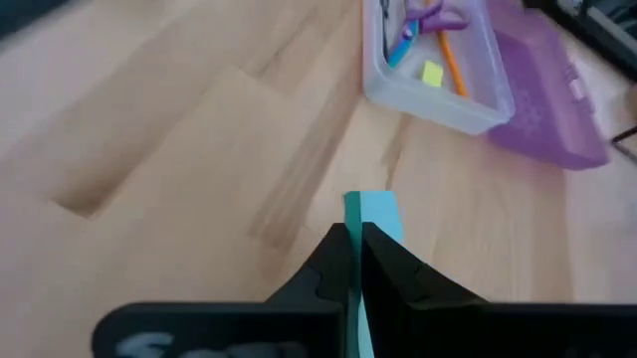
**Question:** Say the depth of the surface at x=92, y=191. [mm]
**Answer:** around 153 mm

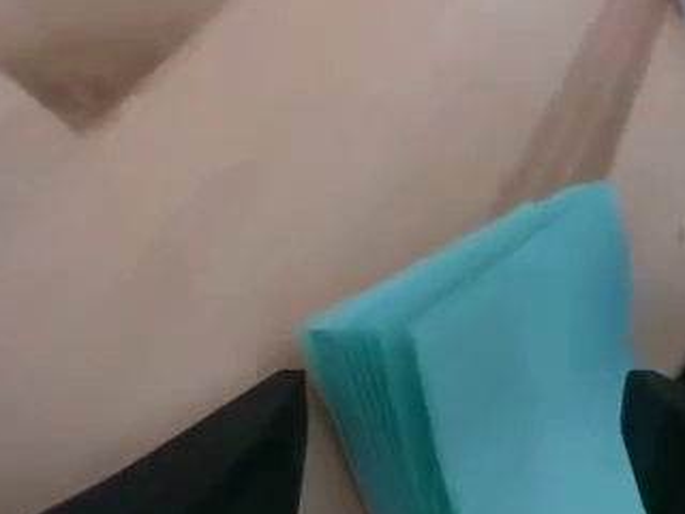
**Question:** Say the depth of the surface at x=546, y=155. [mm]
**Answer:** around 166 mm

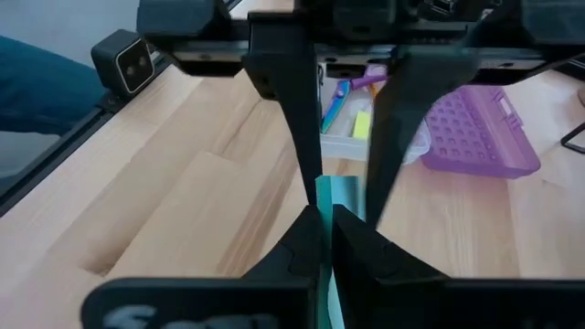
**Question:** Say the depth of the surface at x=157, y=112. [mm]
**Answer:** around 295 mm

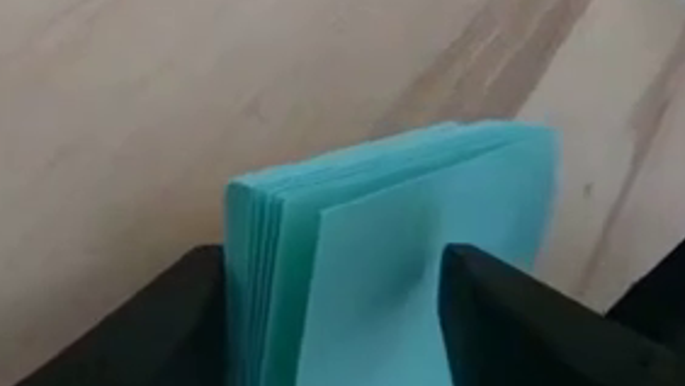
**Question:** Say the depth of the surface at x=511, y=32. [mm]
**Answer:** around 179 mm

